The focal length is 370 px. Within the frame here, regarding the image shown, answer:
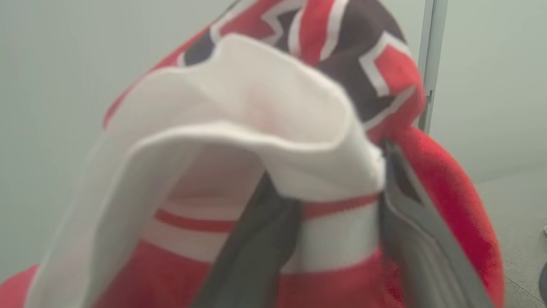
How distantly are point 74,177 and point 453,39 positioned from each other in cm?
88.1

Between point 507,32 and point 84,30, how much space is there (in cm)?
100.8

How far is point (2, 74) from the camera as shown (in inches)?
23.83

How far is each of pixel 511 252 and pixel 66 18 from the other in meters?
0.756

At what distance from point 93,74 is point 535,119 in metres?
1.229

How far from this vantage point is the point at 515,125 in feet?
3.509

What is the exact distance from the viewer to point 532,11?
0.928 metres

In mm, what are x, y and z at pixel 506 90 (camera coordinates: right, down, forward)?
(698, -187, 1004)

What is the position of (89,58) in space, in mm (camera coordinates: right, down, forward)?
(-288, -153, 635)

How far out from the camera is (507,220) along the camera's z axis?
0.568 meters

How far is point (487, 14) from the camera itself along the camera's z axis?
0.883m

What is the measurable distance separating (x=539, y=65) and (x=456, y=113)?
35.4cm

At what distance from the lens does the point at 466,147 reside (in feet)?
3.386

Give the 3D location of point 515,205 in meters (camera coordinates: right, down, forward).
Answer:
(0.430, 0.096, 0.605)

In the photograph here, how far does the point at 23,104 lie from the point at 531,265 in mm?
789

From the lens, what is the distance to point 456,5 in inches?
33.25

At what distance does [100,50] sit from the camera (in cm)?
63.7

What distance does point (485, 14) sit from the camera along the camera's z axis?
88.0 centimetres
